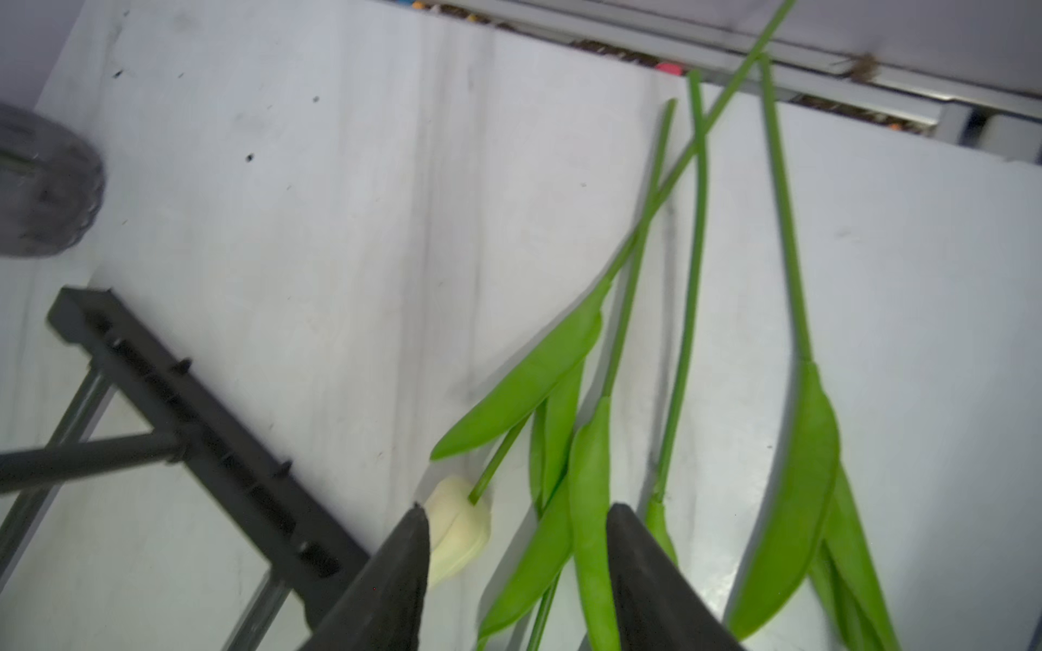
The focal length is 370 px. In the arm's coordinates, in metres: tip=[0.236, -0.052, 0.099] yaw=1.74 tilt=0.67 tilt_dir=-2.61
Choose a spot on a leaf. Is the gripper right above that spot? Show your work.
Leaf: pixel (798, 514)
Where the gripper would land: (564, 461)
Gap right in the image ≈ 0.093 m
Gap up in the image ≈ -0.014 m
Image right, in the arm's axes = (cos(yaw), sin(yaw)) = (cos(1.74), sin(1.74)) = (-0.168, 0.986)
Image up, in the arm's axes = (-sin(yaw), cos(yaw)) = (-0.986, -0.168)
Move = gap right · image right + gap up · image up = 0.093 · (-0.168, 0.986) + (-0.014) · (-0.986, -0.168) = (-0.002, 0.094) m
New position = tip + move = (0.236, -0.052) + (-0.002, 0.094) = (0.234, 0.042) m
Distance to move = √((-0.002)² + 0.094²) = 0.094 m
Lined up (within 0.02 m)? 0.094 ≥ 0.02, so no
